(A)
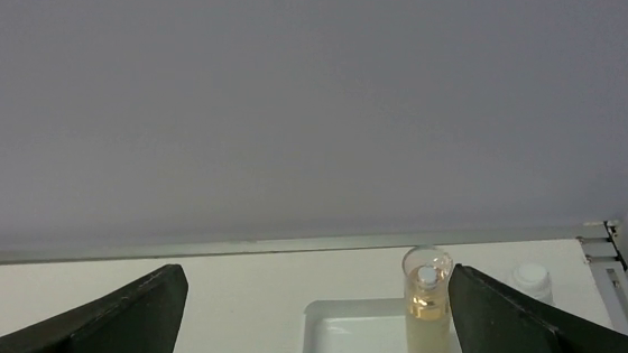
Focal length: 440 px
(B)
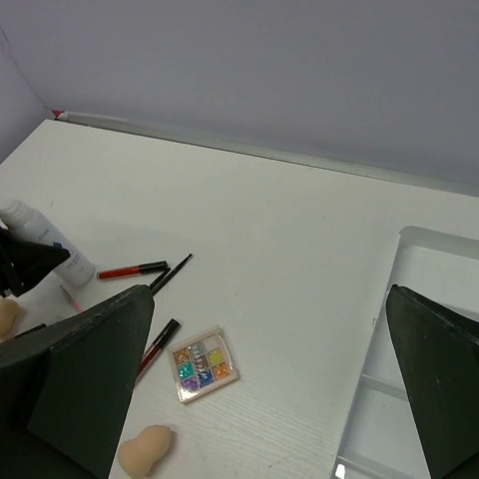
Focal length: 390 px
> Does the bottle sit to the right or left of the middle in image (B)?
left
